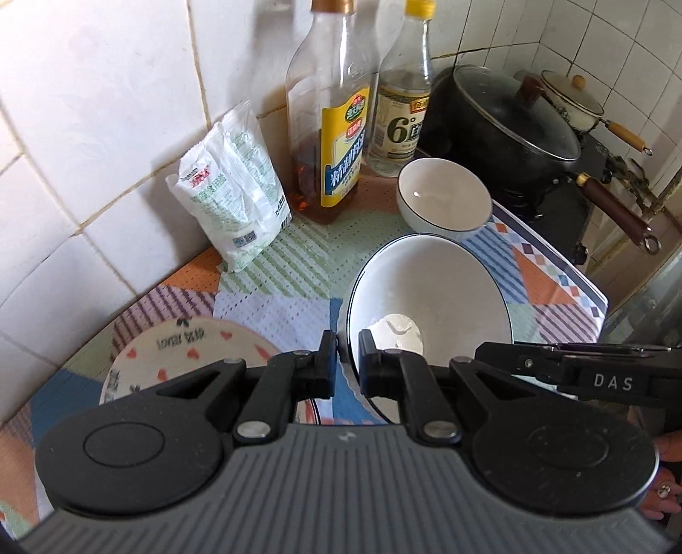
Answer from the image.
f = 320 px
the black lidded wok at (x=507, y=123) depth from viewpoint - 36.7 cm
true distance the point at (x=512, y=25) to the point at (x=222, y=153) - 71.8 cm
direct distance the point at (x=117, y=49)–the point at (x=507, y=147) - 45.5 cm
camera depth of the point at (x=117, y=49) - 13.5 cm
